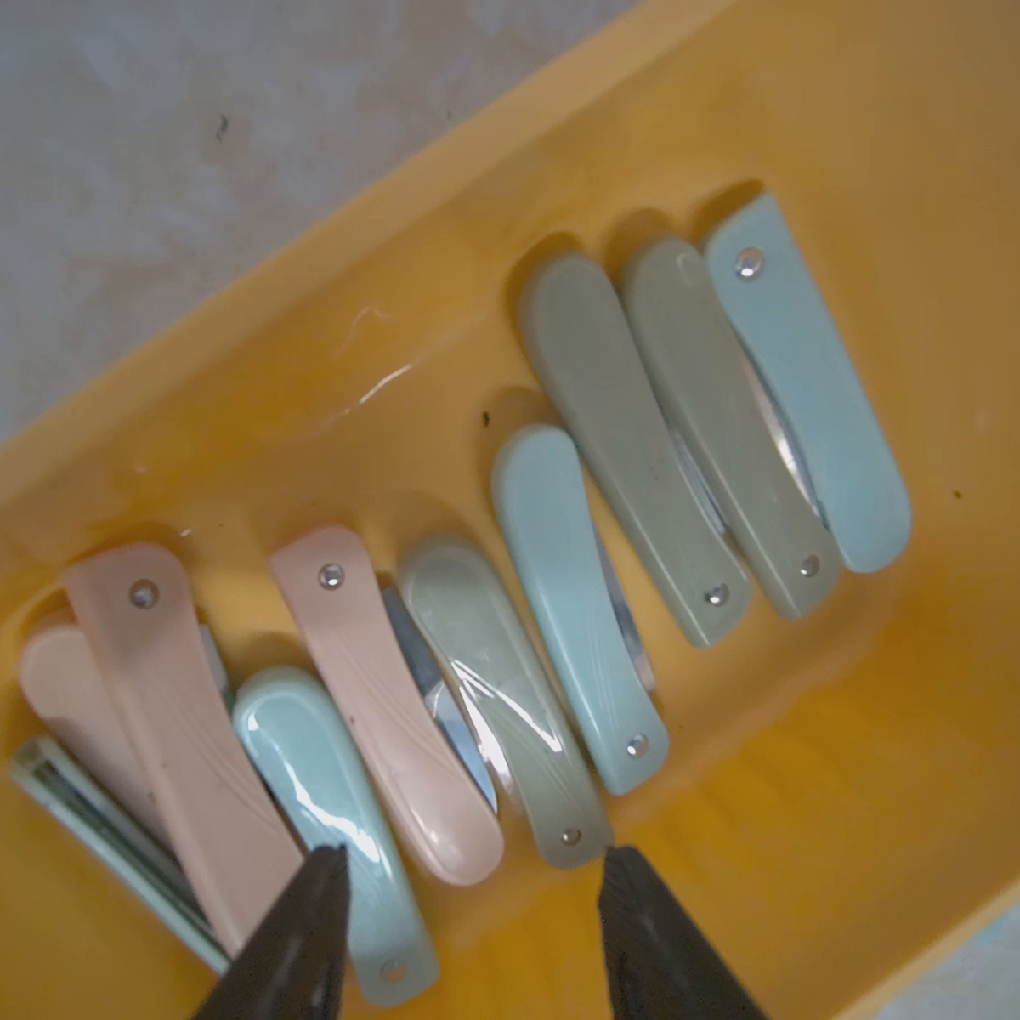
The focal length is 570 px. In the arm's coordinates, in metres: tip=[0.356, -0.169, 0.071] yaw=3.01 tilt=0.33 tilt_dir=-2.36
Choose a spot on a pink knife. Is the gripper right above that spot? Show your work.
Pink knife: pixel (400, 733)
Going straight down, the gripper lands at: (415, 714)
Gap right in the picture ≈ -0.004 m
Gap up in the picture ≈ -0.003 m
Picture right, in the arm's axes = (cos(yaw), sin(yaw)) = (cos(3.01), sin(3.01)) = (-0.991, 0.131)
Picture up, in the arm's axes = (-sin(yaw), cos(yaw)) = (-0.131, -0.991)
Move = gap right · picture right + gap up · picture up = -0.004 · (-0.991, 0.131) + (-0.003) · (-0.131, -0.991) = (0.004, 0.002) m
Goal = tip + move = (0.356, -0.169) + (0.004, 0.002) = (0.360, -0.167) m
Distance to move = √(0.004² + 0.002²) = 0.004 m
Lined up (within 0.02 m)? 0.004 < 0.02, so yes
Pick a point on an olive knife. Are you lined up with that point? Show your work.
Olive knife: pixel (514, 705)
Going straight down, the gripper lands at: (415, 714)
Gap right in the picture ≈ 0.024 m
Gap up in the picture ≈ 0.001 m
Picture right, in the arm's axes = (cos(yaw), sin(yaw)) = (cos(3.01), sin(3.01)) = (-0.991, 0.131)
Picture up, in the arm's axes = (-sin(yaw), cos(yaw)) = (-0.131, -0.991)
Move = gap right · picture right + gap up · picture up = 0.024 · (-0.991, 0.131) + 0.001 · (-0.131, -0.991) = (-0.024, 0.002) m
Goal = tip + move = (0.356, -0.169) + (-0.024, 0.002) = (0.332, -0.167) m
Distance to move = √((-0.024)² + 0.002²) = 0.024 m
Lined up (within 0.02 m)? 0.024 ≥ 0.02, so no
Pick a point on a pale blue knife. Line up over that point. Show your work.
Pale blue knife: pixel (330, 813)
Going straight down, the gripper lands at: (415, 714)
Gap right in the picture ≈ -0.022 m
Gap up in the picture ≈ -0.020 m
Picture right, in the arm's axes = (cos(yaw), sin(yaw)) = (cos(3.01), sin(3.01)) = (-0.991, 0.131)
Picture up, in the arm's axes = (-sin(yaw), cos(yaw)) = (-0.131, -0.991)
Move = gap right · picture right + gap up · picture up = -0.022 · (-0.991, 0.131) + (-0.020) · (-0.131, -0.991) = (0.024, 0.017) m
Goal = tip + move = (0.356, -0.169) + (0.024, 0.017) = (0.380, -0.152) m
Distance to move = √(0.024² + 0.017²) = 0.029 m
Lined up before moving (within 0.02 m)? 0.029 ≥ 0.02, so no
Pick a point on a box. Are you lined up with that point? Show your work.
Box: pixel (948, 176)
Going straight down, the gripper lands at: (415, 714)
Gap right in the picture ≈ 0.095 m
Gap up in the picture ≈ 0.106 m
Picture right, in the arm's axes = (cos(yaw), sin(yaw)) = (cos(3.01), sin(3.01)) = (-0.991, 0.131)
Picture up, in the arm's axes = (-sin(yaw), cos(yaw)) = (-0.131, -0.991)
Move = gap right · picture right + gap up · picture up = 0.095 · (-0.991, 0.131) + 0.106 · (-0.131, -0.991) = (-0.108, -0.093) m
Goal = tip + move = (0.356, -0.169) + (-0.108, -0.093) = (0.248, -0.262) m
Distance to move = √((-0.108)² + (-0.093)²) = 0.143 m
Lined up (within 0.02 m)? 0.143 ≥ 0.02, so no
